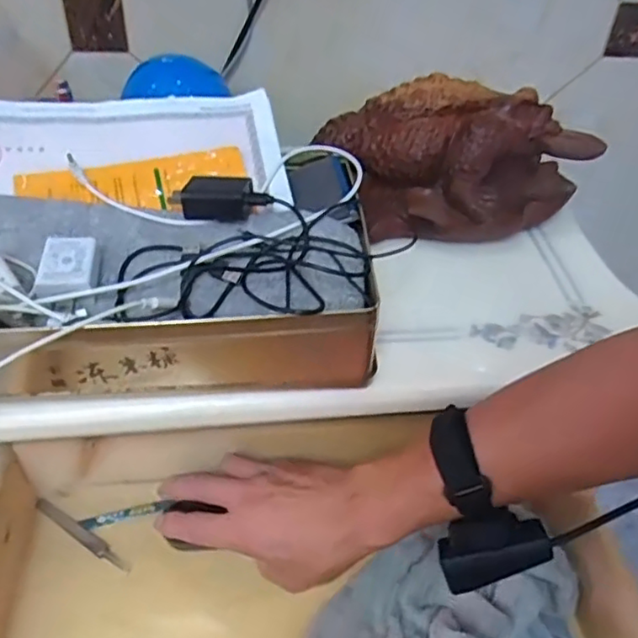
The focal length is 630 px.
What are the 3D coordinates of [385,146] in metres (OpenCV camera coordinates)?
(0.060, -0.155, 0.563)

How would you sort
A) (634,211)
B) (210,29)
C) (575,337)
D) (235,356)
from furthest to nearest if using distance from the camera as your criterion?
(634,211) > (210,29) > (575,337) > (235,356)

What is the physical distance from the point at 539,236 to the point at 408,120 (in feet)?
0.555

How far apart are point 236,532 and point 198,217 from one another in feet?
0.753

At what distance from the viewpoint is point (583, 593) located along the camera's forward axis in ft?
1.595

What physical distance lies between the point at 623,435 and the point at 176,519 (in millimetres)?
321

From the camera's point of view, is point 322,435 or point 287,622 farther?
point 322,435

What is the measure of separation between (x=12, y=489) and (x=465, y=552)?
35.2 centimetres

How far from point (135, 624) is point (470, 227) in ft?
1.408

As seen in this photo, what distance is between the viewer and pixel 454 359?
472 millimetres

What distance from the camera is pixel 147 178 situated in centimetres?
49.8

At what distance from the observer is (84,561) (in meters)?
0.513

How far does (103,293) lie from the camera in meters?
0.426

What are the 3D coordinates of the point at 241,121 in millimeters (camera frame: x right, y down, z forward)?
(-68, -171, 545)

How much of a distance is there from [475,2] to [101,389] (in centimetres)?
61.3

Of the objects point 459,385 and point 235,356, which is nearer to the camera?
point 235,356

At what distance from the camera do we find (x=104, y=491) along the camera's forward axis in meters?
0.558

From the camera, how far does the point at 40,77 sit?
686mm

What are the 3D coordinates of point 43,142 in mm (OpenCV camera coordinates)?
(-221, -142, 504)

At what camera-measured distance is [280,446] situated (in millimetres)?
553

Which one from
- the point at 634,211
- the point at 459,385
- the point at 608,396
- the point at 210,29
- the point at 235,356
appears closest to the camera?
the point at 608,396

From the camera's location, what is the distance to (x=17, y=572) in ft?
1.587

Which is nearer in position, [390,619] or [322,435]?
[390,619]
